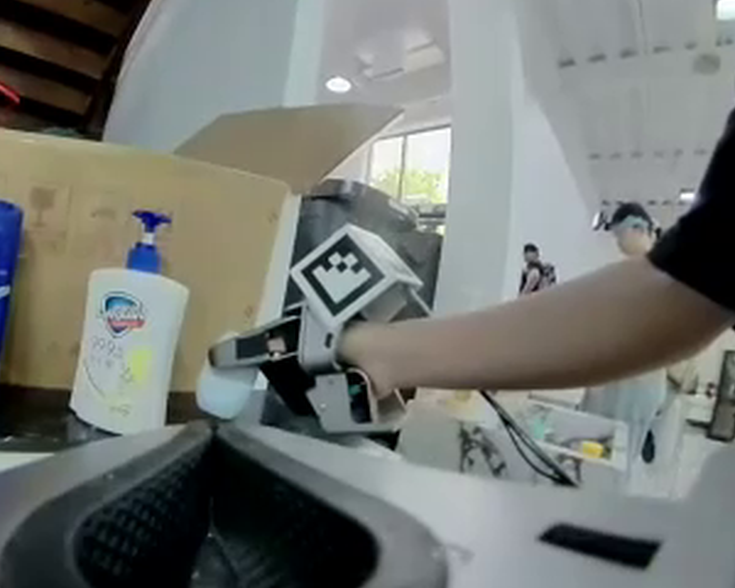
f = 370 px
Query: What distance is there between the spot at [67, 197] and the spot at [483, 363] (mm)?
Result: 382
Query: What distance is there between the spot at [263, 226] and the spot at [422, 351] (mm)?
Result: 243
Query: What distance is there between the spot at [55, 118] and the spot at [40, 456] (mm)?
Result: 2473
Query: the spot at [483, 363] or the spot at [224, 30] nearer to camera
Result: spot at [483, 363]
Query: Find the distance between the spot at [422, 351] and the camera. Measure in mm.
Result: 306
